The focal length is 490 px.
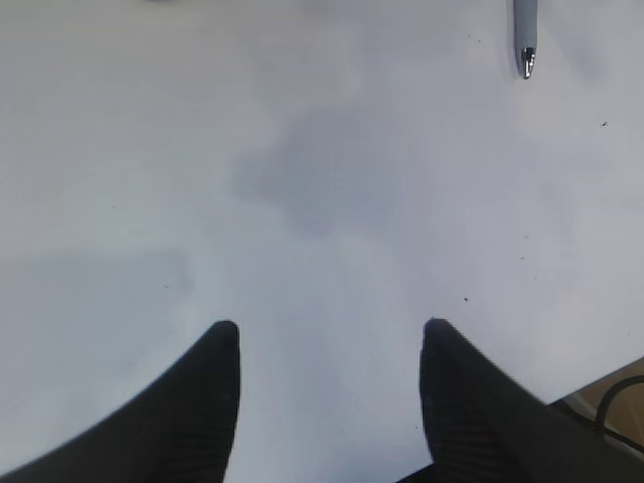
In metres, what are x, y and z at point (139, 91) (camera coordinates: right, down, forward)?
(-0.087, -0.064, 0.238)

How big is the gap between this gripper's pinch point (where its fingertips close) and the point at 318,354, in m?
0.121

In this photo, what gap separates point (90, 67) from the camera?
0.236 m

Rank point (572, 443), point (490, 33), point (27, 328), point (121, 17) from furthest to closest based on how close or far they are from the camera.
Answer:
point (490, 33), point (121, 17), point (27, 328), point (572, 443)

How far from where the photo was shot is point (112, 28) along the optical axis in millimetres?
239

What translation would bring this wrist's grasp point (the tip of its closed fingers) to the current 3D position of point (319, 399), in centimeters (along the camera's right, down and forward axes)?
(-0.3, 5.1, 11.5)

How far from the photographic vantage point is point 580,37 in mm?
277

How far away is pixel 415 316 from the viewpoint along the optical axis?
0.247 m

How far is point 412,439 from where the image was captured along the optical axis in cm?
24.0

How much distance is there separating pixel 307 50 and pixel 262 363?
0.157 metres

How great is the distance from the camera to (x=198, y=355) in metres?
0.098

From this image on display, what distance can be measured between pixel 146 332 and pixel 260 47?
14.8 centimetres

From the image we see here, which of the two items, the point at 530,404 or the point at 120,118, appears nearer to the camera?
the point at 530,404

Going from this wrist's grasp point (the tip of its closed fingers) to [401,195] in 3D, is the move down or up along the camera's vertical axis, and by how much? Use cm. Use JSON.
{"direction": "up", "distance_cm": 4.7}

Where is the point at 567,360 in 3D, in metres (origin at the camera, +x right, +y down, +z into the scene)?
(0.126, 0.070, 0.257)

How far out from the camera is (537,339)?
0.256 meters

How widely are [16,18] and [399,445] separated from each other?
0.271m

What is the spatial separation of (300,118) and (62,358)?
0.156 metres

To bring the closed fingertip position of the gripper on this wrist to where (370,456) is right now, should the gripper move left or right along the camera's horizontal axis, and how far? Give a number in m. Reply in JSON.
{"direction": "right", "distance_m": 0.021}

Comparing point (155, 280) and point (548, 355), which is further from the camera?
point (548, 355)

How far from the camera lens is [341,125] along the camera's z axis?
252 millimetres

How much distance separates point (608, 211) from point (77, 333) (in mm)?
273

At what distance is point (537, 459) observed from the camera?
66mm

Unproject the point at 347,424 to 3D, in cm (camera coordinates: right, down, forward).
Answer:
(1.2, 9.5, 23.6)

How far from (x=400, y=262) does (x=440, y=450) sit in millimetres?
148

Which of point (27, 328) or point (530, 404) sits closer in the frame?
point (530, 404)

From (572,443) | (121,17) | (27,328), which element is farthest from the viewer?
(121,17)
